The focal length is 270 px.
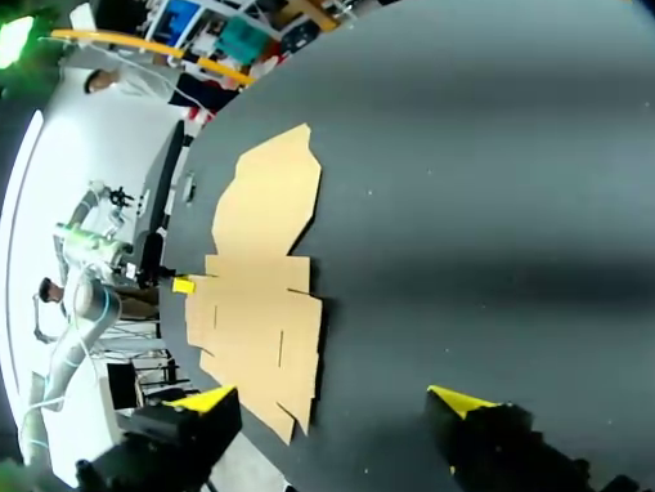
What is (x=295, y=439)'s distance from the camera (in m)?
0.25

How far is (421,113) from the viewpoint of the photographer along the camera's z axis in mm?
225

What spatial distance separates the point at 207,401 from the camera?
0.272 ft

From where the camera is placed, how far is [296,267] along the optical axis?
0.30 metres

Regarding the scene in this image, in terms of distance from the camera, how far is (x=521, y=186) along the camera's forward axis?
0.509 feet

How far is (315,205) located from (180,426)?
10.20 inches

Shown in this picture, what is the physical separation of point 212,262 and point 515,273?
1.516 ft

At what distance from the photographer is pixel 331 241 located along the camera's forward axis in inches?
10.65

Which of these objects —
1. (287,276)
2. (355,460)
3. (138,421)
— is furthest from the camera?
(287,276)

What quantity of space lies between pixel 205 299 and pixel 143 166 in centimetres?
321.5

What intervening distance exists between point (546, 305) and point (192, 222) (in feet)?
2.23

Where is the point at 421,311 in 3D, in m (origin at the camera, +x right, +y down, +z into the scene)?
(0.072, 0.048, 0.193)

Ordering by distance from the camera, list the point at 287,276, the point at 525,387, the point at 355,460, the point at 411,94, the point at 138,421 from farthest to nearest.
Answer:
1. the point at 287,276
2. the point at 411,94
3. the point at 355,460
4. the point at 525,387
5. the point at 138,421

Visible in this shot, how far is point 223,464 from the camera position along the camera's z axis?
184.6 centimetres

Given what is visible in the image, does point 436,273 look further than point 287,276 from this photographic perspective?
No

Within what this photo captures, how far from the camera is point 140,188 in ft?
8.77

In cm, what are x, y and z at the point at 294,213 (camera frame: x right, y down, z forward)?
(-4.0, -4.0, 31.9)

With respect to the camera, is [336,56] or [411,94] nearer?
[411,94]

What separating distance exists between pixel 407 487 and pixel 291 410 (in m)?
0.16

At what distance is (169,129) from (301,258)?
3.68 meters

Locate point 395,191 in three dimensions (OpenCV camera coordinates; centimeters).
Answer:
(5.9, -4.9, 23.0)

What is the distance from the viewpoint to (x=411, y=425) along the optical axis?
0.566 feet

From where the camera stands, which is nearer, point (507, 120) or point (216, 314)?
point (507, 120)
